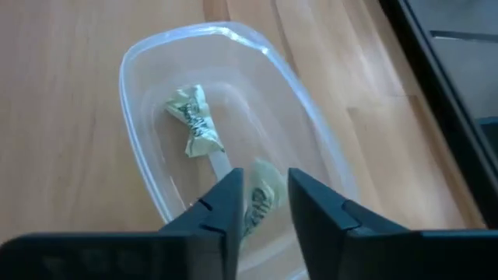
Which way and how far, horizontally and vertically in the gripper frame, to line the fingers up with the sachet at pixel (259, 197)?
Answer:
0.3 centimetres left, 3.4 centimetres down
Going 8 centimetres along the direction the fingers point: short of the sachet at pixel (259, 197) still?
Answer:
no
